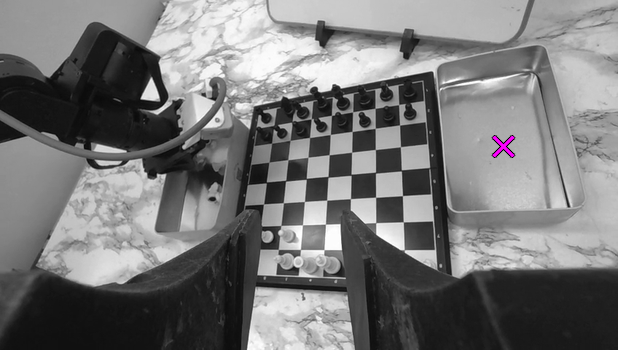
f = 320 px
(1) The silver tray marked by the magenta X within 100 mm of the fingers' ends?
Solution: no
